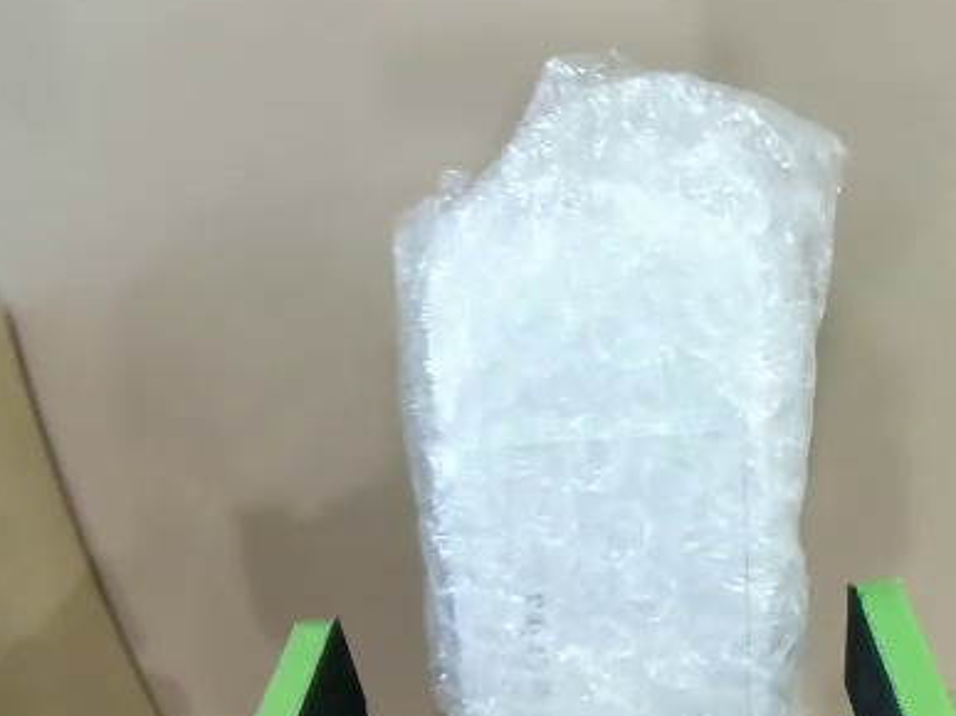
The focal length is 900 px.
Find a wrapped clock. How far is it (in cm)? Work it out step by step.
Location: (618, 408)
Endpoints: (416, 487), (801, 506)
Apparent size = √((801 - 416)² + (506 - 487)²) = 385 px
True size ≈ 5.5 cm
Depth = focal length × true size / apparent size = 900 × 5.5 / 385 = 12.9 cm
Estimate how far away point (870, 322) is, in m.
0.196
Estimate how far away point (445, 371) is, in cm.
12.0
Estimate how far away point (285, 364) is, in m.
0.198
